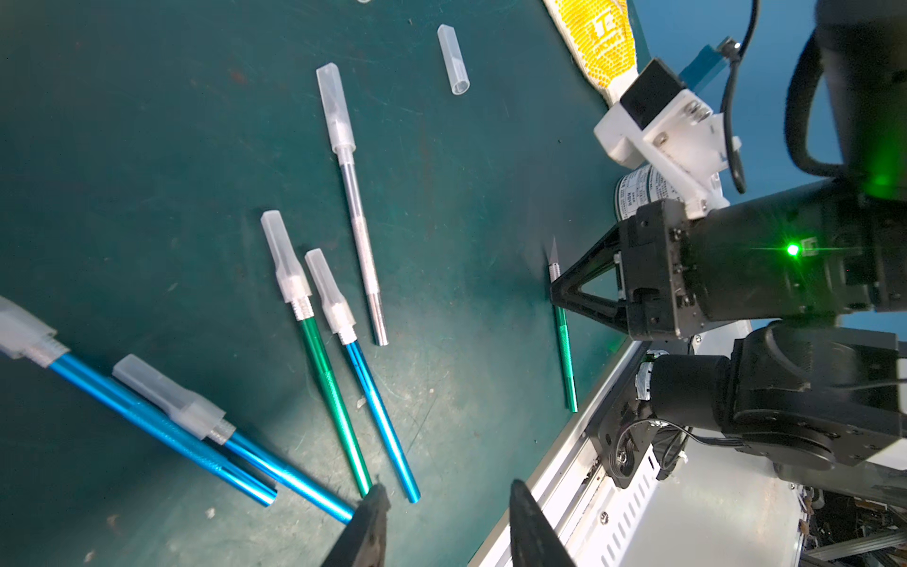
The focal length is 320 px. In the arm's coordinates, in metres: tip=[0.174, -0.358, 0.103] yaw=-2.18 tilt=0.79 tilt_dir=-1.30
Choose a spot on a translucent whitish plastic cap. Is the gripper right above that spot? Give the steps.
Translucent whitish plastic cap: at (190, 410)
Where the gripper would land: (359, 419)
Offset right in the picture ≈ -0.072 m
Offset up in the picture ≈ 0.013 m
Picture right, in the arm's axes = (cos(yaw), sin(yaw)) = (cos(-2.18), sin(-2.18)) = (-0.572, -0.820)
Picture up, in the arm's axes = (-sin(yaw), cos(yaw)) = (0.820, -0.572)
Move = offset right × picture right + offset up × picture up = -0.072 × (-0.572, -0.820) + 0.013 × (0.820, -0.572) = (0.052, 0.052) m
Goal = tip + move = (0.174, -0.358) + (0.052, 0.052) = (0.226, -0.306) m
Length of the move = √(0.052² + 0.052²) = 0.074 m
Lined up (within 0.02 m)? 0.074 ≥ 0.02, so no
